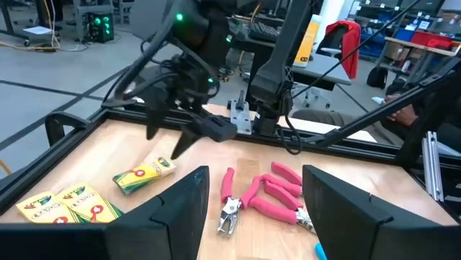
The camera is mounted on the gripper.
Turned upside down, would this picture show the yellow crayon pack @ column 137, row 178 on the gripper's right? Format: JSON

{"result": "yes"}

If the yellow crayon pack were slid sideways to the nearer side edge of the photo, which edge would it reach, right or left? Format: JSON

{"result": "left"}

